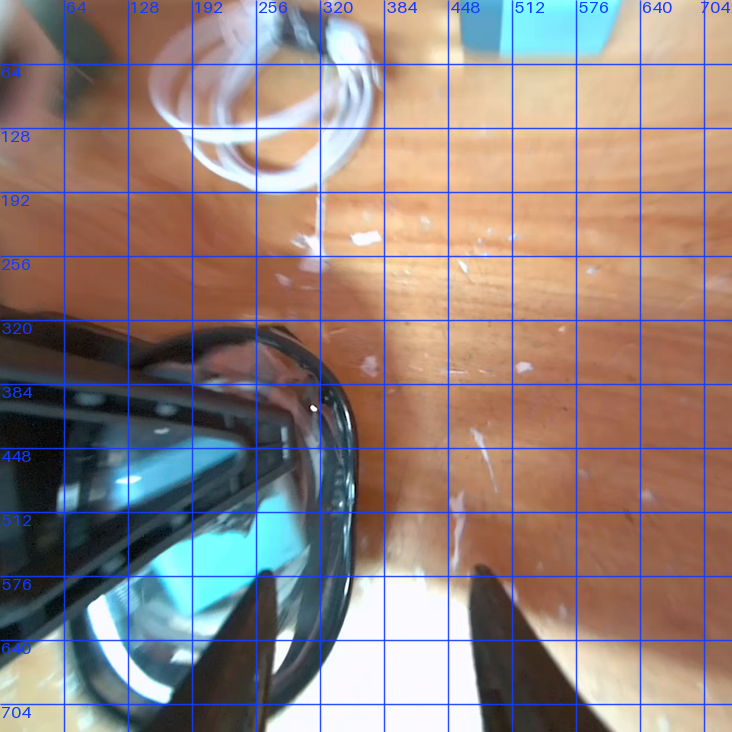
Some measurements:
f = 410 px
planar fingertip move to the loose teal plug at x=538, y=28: 2 inches right, then 5 inches up.
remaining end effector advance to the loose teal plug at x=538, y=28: 4 inches.
